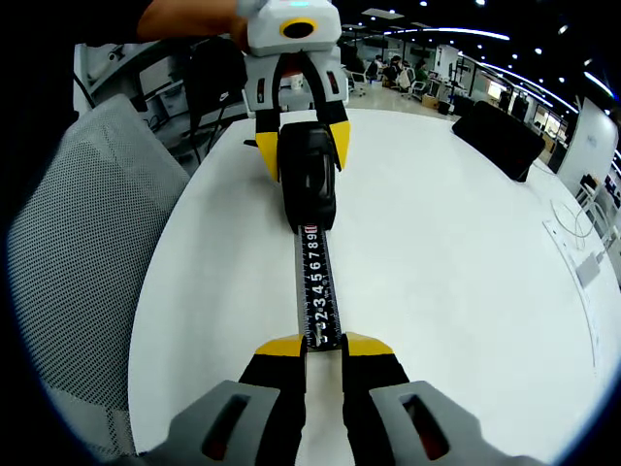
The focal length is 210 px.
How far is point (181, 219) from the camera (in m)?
0.208
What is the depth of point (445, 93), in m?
3.099
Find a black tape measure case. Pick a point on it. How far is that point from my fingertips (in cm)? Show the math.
Where the fingertips would meet: at (324, 333), depth ≈ 12.5 cm
Black tape measure case: at (308, 181), depth ≈ 15.2 cm
Forward = object depth - fingertip depth = 15.2 - 12.5 = 2.7 cm
Right of the fingertips ≈ -1.2 cm
Down from the fingertips ≈ -10.5 cm
Total distance = sqrt(forward^2 + right^2 + down^2) = sqrt(2.7^2 + (-1.2)^2 + (-10.5)^2) = 10.9 cm
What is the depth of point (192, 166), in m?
1.163
